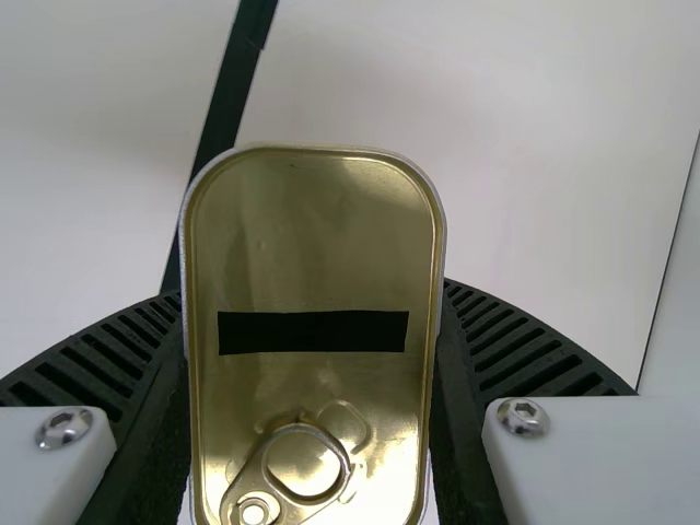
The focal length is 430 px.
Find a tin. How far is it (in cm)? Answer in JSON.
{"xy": [312, 252], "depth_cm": 9.2}
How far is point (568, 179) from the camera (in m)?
0.284
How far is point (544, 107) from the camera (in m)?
0.279
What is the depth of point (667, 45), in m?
0.297
